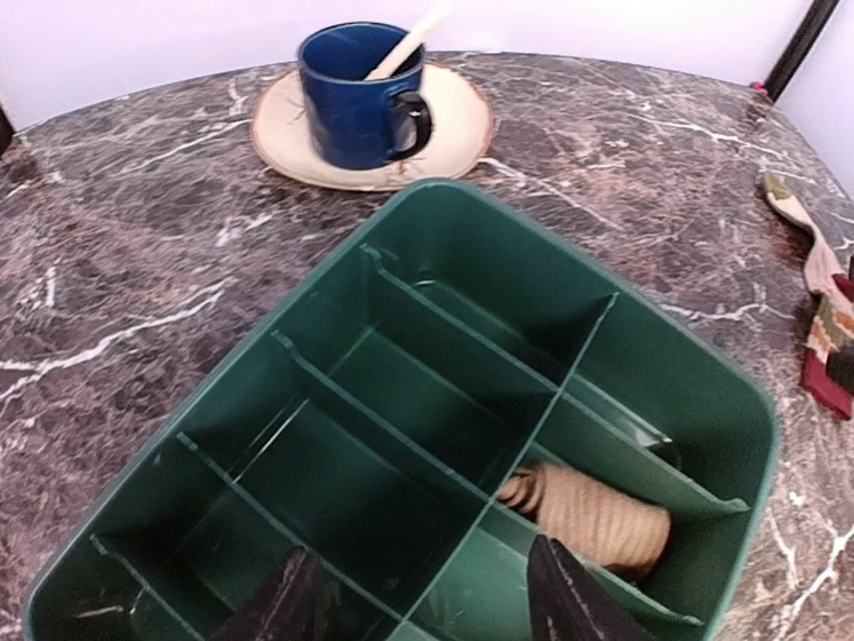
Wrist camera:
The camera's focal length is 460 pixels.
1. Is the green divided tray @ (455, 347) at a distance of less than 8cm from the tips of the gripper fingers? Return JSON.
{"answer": false}
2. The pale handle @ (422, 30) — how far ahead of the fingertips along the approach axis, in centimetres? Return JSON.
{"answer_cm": 28}
